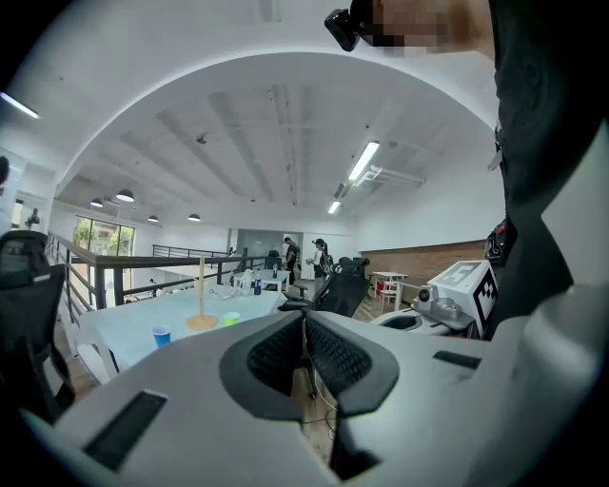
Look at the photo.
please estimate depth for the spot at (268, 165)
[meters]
3.889 meters

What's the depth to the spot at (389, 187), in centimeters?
387.3 centimeters

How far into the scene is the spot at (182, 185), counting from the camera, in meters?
4.517 meters

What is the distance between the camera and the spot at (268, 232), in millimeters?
6149 millimeters

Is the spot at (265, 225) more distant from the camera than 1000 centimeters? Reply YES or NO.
NO

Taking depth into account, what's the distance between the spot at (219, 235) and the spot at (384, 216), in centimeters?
666.6 centimeters

